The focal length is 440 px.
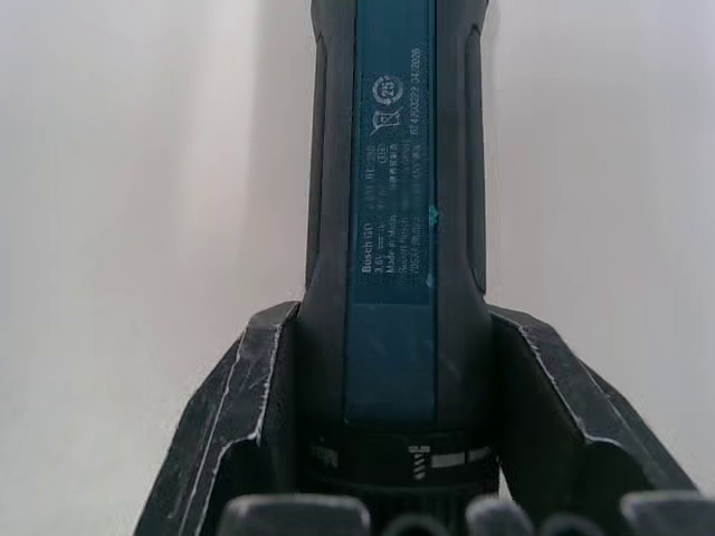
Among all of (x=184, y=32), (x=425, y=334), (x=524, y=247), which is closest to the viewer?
(x=425, y=334)

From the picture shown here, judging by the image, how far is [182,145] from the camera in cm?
11.5

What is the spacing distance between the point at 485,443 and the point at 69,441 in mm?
98

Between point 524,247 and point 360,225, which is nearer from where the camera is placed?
point 360,225

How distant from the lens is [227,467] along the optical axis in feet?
0.184

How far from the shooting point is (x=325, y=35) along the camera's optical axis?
8.5 centimetres

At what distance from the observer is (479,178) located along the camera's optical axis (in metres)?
0.079

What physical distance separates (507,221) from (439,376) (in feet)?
0.145

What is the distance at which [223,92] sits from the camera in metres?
0.116

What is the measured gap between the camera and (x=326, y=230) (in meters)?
0.076

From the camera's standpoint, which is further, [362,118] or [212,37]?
[212,37]

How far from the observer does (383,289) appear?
71 millimetres

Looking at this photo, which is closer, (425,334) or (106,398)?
(425,334)

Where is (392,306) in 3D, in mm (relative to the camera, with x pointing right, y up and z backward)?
(6, -6, -71)

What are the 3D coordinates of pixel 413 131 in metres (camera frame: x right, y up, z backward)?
(0.010, 0.024, -0.076)

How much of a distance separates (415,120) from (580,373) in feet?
0.161

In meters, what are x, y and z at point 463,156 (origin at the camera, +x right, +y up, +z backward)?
(0.018, 0.019, -0.077)

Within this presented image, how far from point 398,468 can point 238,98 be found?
0.318 feet

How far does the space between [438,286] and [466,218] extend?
0.014 meters

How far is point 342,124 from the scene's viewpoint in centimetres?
7.9

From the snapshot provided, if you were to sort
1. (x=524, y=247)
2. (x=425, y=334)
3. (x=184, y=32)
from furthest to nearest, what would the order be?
1. (x=184, y=32)
2. (x=524, y=247)
3. (x=425, y=334)

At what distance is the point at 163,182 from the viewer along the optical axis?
0.114m

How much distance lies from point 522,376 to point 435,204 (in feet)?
0.104
